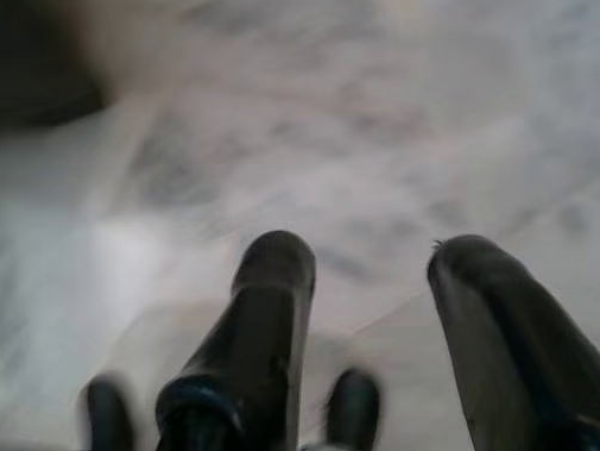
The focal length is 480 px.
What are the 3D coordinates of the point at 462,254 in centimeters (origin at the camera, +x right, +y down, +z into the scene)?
(3.1, 0.5, 9.1)

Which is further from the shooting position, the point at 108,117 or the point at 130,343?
the point at 108,117

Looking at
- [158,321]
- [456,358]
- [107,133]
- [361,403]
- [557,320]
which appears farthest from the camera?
[107,133]

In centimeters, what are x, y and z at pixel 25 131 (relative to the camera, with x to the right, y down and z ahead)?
(-49.3, -16.9, 84.7)

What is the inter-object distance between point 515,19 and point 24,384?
0.969 metres

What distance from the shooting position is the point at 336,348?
2.133 feet

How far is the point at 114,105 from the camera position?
0.826 metres

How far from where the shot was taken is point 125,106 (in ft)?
2.697

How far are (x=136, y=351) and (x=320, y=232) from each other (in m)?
0.316

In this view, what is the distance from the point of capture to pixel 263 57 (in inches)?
31.54

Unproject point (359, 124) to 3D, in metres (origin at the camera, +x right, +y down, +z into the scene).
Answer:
(0.090, -0.154, 0.728)

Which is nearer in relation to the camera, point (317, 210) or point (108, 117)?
point (317, 210)

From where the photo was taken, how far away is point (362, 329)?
647 mm

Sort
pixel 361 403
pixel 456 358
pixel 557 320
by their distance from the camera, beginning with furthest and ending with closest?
pixel 361 403
pixel 456 358
pixel 557 320

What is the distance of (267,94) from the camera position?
78.2 cm

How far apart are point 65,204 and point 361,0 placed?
60.8cm

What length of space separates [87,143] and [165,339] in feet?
1.247

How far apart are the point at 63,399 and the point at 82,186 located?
0.340 meters

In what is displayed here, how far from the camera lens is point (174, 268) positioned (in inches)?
27.95

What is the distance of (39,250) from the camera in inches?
31.33

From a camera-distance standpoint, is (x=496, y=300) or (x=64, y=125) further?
(x=64, y=125)

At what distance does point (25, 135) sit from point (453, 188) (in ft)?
2.414

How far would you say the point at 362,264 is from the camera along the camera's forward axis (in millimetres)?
657
